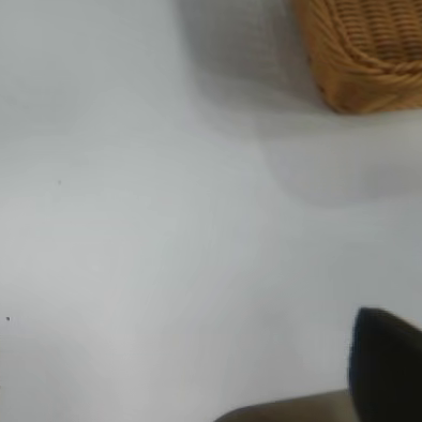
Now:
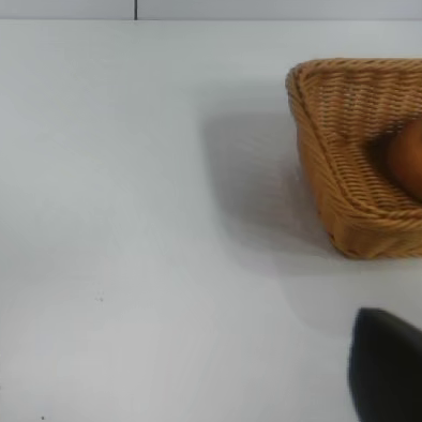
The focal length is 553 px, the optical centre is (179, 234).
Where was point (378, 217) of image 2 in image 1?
[381, 73]
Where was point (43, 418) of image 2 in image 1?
[6, 317]
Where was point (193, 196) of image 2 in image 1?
[159, 42]
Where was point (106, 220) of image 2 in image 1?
[57, 78]
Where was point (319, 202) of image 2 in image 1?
[309, 48]
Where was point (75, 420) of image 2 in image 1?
[42, 317]
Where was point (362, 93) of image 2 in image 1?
out of view
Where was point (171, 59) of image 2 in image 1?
out of view
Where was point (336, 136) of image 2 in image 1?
out of view
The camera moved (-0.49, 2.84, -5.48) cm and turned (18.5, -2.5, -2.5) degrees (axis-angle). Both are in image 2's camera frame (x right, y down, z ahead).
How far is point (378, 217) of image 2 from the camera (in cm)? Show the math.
Match in image 1: (381, 73)
Lens distortion: small
With the camera's turn undone = (381, 73) rotated by (-18.5, 2.5, 2.5) degrees = (404, 264)
Parallax in y = 264 - 217 = 47 px
Pixels from centre = 264 - 234 = 30 px
Depth = (focal length * move down - pixels from centre * move ahead) / parallax = (553 * 2.84 - 30 * (-5.48)) / 47 = (1570.52 - (-164.4)) / 47 = 1734.92 / 47 = 36.9 cm
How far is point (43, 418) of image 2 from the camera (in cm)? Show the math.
Match in image 1: (6, 317)
Lens distortion: small
With the camera's turn undone = (6, 317) rotated by (-18.5, 2.5, 2.5) degrees = (8, 505)
Parallax in y = 505 - 418 = 87 px
Pixels from centre = 505 - 234 = 271 px
Depth = (focal length * move down - pixels from centre * move ahead) / parallax = (553 * 2.84 - 271 * (-5.48)) / 87 = (1570.52 - (-1485.08)) / 87 = 3055.6 / 87 = 35.1 cm
